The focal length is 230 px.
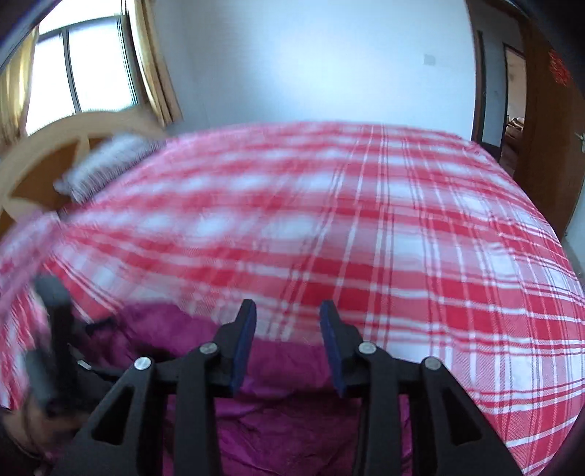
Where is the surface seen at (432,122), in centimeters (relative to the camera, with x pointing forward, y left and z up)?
(131.5, -119.3, 103.1)

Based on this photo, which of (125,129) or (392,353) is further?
(125,129)

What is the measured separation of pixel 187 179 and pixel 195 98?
180.8 cm

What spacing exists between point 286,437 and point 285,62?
6.774ft

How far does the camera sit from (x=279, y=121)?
5.708 feet

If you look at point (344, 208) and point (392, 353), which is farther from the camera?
point (344, 208)

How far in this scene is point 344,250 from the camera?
0.287m

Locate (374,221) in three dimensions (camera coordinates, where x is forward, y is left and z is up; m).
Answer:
(0.322, -0.134, 0.043)

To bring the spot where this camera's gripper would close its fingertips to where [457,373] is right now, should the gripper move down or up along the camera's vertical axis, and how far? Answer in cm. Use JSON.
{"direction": "down", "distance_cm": 8.2}

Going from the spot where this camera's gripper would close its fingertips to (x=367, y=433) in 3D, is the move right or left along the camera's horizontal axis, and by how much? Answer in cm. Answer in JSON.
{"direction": "right", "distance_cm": 2.0}

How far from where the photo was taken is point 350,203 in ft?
1.200

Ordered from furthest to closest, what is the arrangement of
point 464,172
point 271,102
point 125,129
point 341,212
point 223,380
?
1. point 271,102
2. point 125,129
3. point 464,172
4. point 341,212
5. point 223,380

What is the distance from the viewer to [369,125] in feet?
2.660

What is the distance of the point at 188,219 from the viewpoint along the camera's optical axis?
0.412 m

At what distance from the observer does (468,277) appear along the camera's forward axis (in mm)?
215

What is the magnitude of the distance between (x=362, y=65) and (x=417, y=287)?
1812mm

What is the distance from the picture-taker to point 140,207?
511 millimetres

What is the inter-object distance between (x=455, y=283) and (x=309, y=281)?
186 millimetres

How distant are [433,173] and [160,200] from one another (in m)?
0.685

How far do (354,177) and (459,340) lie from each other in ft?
1.210

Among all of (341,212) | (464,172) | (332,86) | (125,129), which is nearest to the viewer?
(341,212)

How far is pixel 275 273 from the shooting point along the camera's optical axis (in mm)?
277

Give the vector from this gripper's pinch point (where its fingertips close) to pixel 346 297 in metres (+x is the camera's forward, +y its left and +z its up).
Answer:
(0.105, -0.065, -0.015)

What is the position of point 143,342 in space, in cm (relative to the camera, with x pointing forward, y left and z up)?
(18.8, 15.1, -9.8)

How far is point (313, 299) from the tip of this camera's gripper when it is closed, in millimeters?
115

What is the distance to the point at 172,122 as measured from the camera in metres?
1.337
